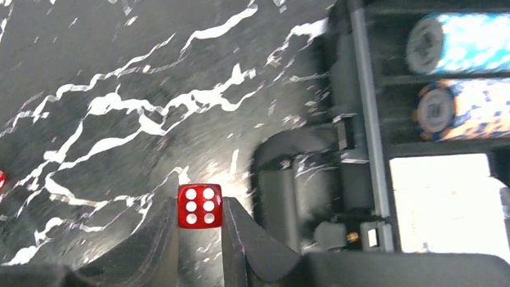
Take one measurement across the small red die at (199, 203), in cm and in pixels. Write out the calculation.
Actual size ≈ 1.7 cm
Endpoints: (199, 184), (199, 229)
Size in pixels = 229 − 184 = 45 px
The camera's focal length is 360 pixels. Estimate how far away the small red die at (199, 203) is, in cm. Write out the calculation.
Distance = focal length × actual size / size in pixels = 360 × 1.7 / 45 = 13.6 cm
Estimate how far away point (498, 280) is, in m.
0.032
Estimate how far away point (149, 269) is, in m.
0.075
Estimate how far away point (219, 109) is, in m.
0.249
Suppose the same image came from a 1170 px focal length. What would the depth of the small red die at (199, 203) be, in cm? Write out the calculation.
Distance = focal length × actual size / size in pixels = 1170 × 1.7 / 45 = 44.2 cm
